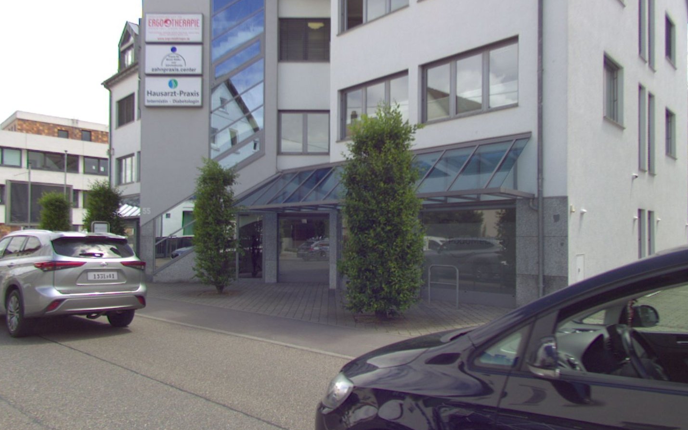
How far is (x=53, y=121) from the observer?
5138 cm

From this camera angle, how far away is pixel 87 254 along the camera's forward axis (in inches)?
283

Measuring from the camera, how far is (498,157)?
11.0 meters

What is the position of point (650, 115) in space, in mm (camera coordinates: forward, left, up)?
(15568, -9656, 3049)

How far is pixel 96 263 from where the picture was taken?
23.5 feet

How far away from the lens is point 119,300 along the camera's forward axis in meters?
7.34

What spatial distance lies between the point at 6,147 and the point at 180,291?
4285cm

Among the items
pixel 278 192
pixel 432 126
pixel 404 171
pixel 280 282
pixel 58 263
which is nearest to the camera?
pixel 58 263

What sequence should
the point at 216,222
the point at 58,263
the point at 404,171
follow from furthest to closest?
the point at 216,222 → the point at 404,171 → the point at 58,263

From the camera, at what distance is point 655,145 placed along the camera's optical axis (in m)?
15.6

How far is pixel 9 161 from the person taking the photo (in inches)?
1827

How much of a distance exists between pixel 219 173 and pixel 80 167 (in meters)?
45.2

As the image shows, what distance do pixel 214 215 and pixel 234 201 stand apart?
0.74 m

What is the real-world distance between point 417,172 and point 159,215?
10.7 meters

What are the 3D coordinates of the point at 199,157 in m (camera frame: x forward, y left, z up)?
(16.57, 5.02, 1.93)

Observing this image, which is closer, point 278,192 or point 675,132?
point 278,192

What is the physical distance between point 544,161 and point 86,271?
8.94 metres

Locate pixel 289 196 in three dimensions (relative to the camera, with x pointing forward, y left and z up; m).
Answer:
(16.61, 1.91, 0.62)

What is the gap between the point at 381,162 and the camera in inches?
357

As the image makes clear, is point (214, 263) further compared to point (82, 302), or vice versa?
point (214, 263)

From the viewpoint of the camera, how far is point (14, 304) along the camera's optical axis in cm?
741

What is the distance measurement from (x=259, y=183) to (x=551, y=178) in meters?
9.61

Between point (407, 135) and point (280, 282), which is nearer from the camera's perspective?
point (407, 135)
